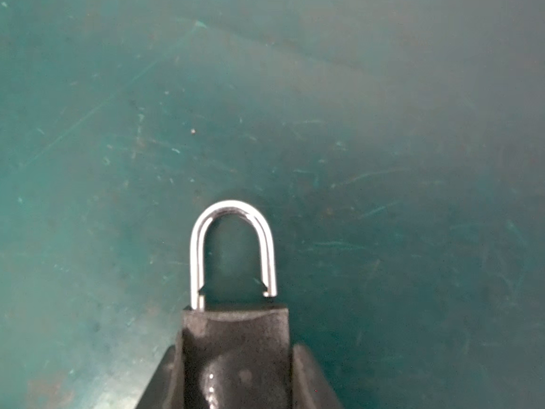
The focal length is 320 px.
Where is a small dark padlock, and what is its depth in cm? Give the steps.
Pixel: (236, 348)
Endpoints: (183, 315), (288, 313)
Size in the image = sqrt((288 - 183)^2 + (315 - 313)^2) = 105 px
True size ≈ 3.0 cm
Depth = focal length * true size / size in the image = 320 * 3.0 / 105 = 9.1 cm
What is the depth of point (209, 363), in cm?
8.7
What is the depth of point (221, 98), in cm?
11.1
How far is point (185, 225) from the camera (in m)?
0.11
